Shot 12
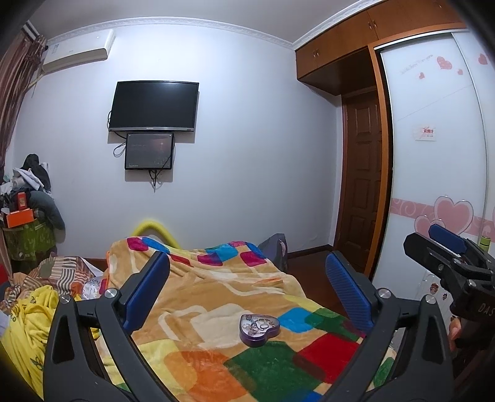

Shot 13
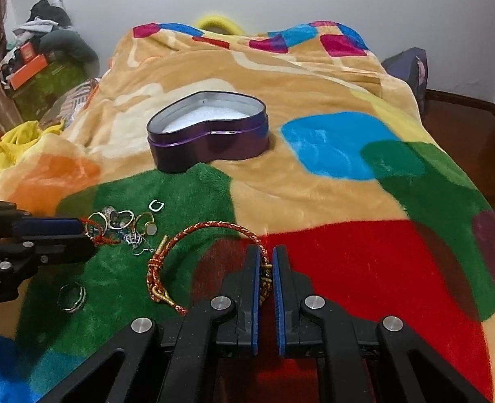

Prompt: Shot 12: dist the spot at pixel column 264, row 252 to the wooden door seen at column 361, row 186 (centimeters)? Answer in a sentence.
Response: The direct distance between the spot at pixel column 264, row 252 and the wooden door seen at column 361, row 186 works out to 130 centimeters.

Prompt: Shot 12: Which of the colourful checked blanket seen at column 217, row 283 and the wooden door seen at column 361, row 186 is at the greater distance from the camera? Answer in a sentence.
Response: Seen from the camera, of the colourful checked blanket seen at column 217, row 283 and the wooden door seen at column 361, row 186 the further one is the wooden door.

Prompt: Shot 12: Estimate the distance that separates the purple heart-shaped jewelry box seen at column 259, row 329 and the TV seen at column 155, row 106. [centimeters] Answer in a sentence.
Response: Going straight from the purple heart-shaped jewelry box seen at column 259, row 329 to the TV seen at column 155, row 106 covers 156 centimeters.

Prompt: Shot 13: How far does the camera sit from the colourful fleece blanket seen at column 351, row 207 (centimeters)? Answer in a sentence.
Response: The colourful fleece blanket seen at column 351, row 207 is at a depth of 14 centimeters.

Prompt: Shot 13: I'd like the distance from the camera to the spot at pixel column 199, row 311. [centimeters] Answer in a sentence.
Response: The range from the camera to the spot at pixel column 199, row 311 is 8 centimeters.

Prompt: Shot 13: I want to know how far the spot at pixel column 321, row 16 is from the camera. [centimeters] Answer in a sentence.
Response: The camera is separated from the spot at pixel column 321, row 16 by 106 centimeters.

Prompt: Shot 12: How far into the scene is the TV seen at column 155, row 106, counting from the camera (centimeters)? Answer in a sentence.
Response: In camera coordinates, the TV seen at column 155, row 106 has a depth of 125 centimeters.

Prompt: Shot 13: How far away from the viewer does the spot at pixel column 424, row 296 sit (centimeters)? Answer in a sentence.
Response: Relative to the camera, the spot at pixel column 424, row 296 sits at a depth of 10 centimeters.

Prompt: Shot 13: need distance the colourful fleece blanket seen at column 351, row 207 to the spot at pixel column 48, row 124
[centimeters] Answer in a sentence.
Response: The Euclidean distance from the colourful fleece blanket seen at column 351, row 207 to the spot at pixel column 48, row 124 measures 125 centimeters.

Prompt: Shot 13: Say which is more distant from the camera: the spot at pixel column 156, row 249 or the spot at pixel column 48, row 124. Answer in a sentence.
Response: Of the pair the spot at pixel column 156, row 249 and the spot at pixel column 48, row 124, the one farther out is the spot at pixel column 48, row 124.

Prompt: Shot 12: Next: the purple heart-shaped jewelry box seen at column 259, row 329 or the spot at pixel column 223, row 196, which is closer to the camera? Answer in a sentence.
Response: For the purple heart-shaped jewelry box seen at column 259, row 329 versus the spot at pixel column 223, row 196, closer to the camera is the purple heart-shaped jewelry box seen at column 259, row 329.

